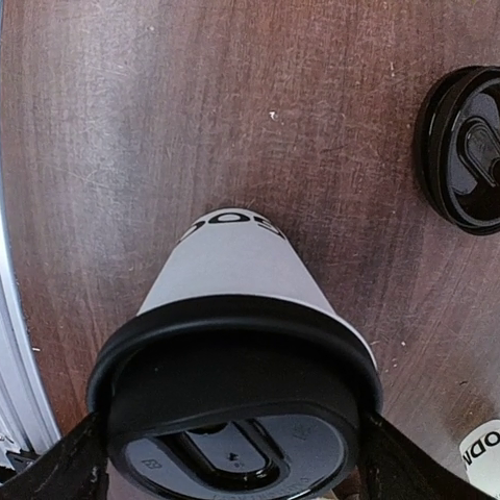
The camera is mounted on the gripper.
The fingertips would come level with the black lid near column 482, row 140 after a forward move of 9.7 cm.
Horizontally, the black lid near column 482, row 140 is offset from the gripper to the right.
In the wrist camera image, the vertical offset of the black lid near column 482, row 140 from the gripper's pointing line is 8.0 cm up.
